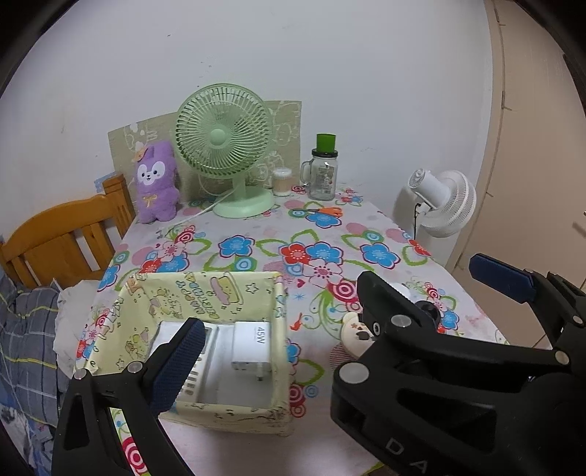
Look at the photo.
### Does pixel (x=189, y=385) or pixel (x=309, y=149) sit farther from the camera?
Pixel (x=309, y=149)

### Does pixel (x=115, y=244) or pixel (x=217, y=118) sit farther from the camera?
Pixel (x=115, y=244)

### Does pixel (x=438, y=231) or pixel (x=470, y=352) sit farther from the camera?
Pixel (x=438, y=231)

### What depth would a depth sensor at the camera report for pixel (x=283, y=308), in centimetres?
20.9 cm

